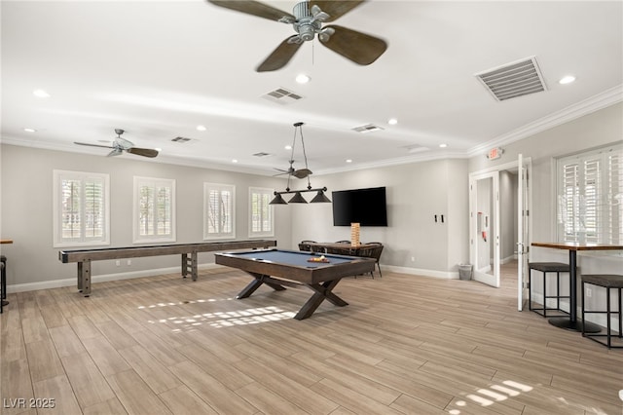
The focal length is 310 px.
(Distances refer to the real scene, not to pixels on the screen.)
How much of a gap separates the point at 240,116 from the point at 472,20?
315cm

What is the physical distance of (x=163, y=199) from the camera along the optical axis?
24.9 feet

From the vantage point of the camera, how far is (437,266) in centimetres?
707

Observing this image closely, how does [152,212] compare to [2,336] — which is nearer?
[2,336]

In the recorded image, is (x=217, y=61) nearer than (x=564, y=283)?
Yes

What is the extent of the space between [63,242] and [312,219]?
613cm

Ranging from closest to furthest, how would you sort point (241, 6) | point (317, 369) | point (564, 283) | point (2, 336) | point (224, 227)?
point (241, 6) → point (317, 369) → point (2, 336) → point (564, 283) → point (224, 227)

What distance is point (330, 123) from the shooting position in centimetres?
495

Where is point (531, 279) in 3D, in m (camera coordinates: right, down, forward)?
(3.55, 1.15, 5.07)

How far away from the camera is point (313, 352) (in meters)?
3.16

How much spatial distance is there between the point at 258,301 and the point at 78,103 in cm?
375

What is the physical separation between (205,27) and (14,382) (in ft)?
10.7

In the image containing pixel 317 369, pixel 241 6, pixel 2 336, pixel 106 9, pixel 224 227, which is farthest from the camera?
pixel 224 227

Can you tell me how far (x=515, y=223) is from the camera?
32.4ft

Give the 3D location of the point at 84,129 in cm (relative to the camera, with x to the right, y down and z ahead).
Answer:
(-373, -129, 516)

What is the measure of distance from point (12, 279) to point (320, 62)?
661cm

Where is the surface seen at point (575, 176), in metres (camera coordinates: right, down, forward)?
(3.60, -0.42, 4.29)

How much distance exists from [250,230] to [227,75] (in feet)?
21.1

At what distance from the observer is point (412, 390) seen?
2449 millimetres

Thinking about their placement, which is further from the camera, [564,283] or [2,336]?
[564,283]

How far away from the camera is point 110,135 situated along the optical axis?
5.60 metres

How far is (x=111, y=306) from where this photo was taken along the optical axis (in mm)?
4805

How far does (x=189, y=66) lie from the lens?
3.10 meters
